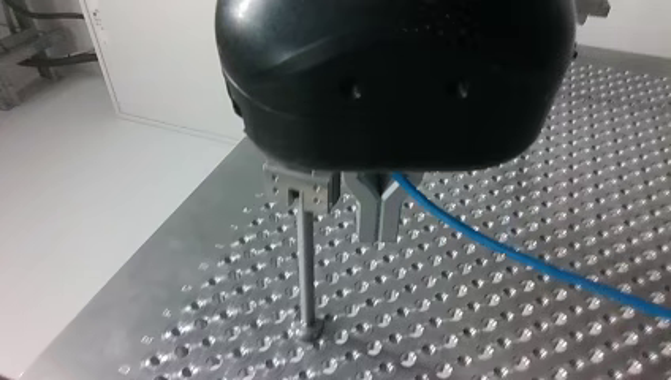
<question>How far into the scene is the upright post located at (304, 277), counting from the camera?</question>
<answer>About 0.252 m from the camera.</answer>
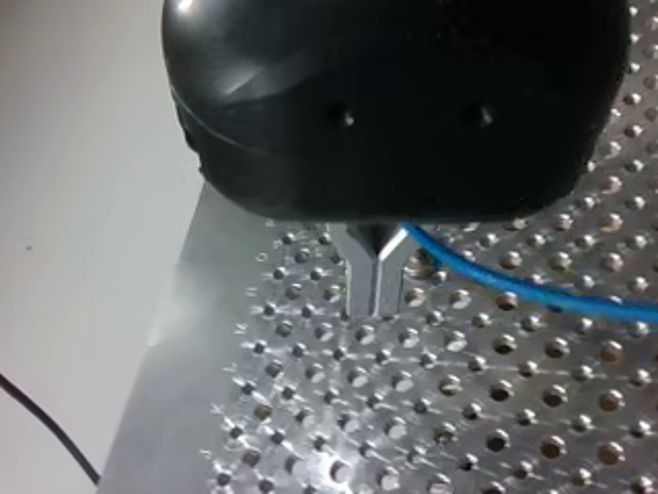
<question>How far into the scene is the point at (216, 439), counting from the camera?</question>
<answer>About 0.276 m from the camera.</answer>
